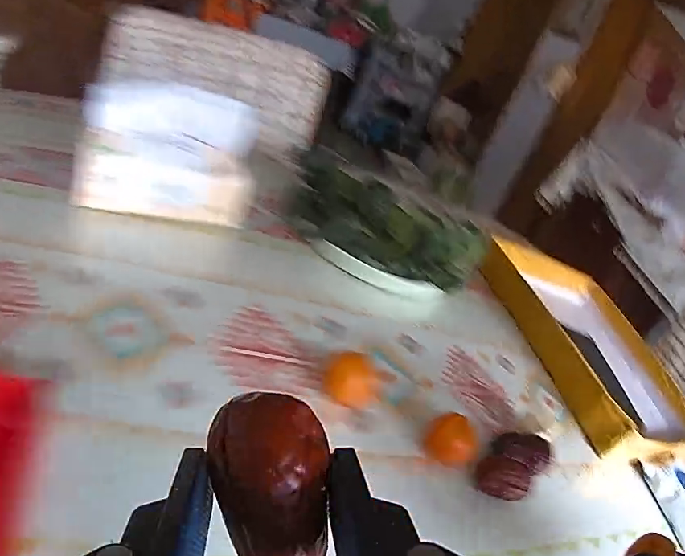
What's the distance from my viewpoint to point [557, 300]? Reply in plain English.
Roughly 0.665 m from the viewpoint.
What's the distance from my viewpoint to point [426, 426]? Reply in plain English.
Roughly 0.327 m from the viewpoint.
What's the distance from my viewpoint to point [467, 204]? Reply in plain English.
Roughly 3.303 m from the viewpoint.
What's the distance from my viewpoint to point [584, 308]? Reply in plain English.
Roughly 0.690 m from the viewpoint.
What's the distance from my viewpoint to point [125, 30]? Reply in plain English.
Roughly 0.728 m from the viewpoint.
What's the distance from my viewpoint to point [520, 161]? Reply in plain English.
Roughly 2.915 m from the viewpoint.
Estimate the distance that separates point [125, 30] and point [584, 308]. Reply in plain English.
They're about 0.874 m apart.
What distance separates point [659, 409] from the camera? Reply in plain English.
Its depth is about 0.533 m.
